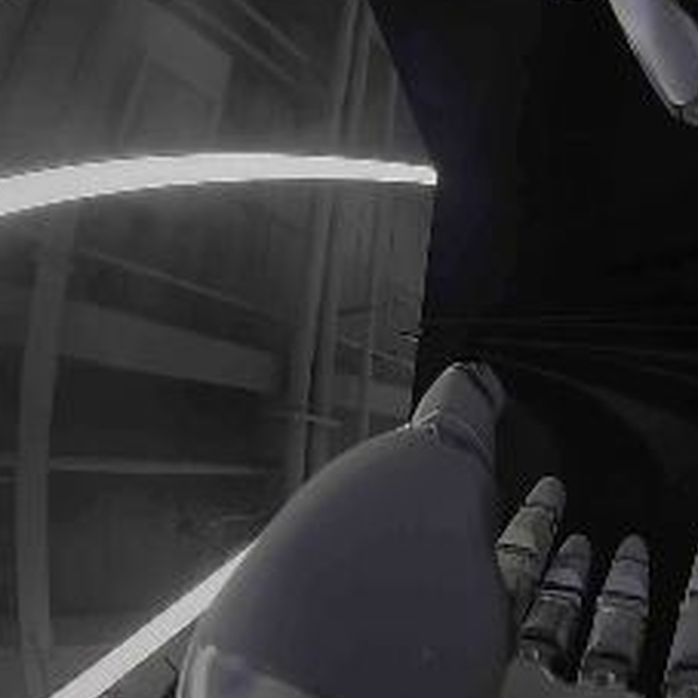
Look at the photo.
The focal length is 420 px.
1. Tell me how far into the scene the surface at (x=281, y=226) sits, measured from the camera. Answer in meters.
I'd estimate 2.832 meters.
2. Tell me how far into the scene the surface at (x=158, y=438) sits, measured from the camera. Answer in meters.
I'd estimate 2.328 meters.
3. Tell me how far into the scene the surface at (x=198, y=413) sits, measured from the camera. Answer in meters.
I'd estimate 2.488 meters.
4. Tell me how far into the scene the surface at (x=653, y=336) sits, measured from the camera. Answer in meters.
I'd estimate 0.867 meters.
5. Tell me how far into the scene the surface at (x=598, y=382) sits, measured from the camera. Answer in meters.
I'd estimate 0.912 meters.
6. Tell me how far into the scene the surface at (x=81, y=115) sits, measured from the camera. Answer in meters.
I'd estimate 1.902 meters.
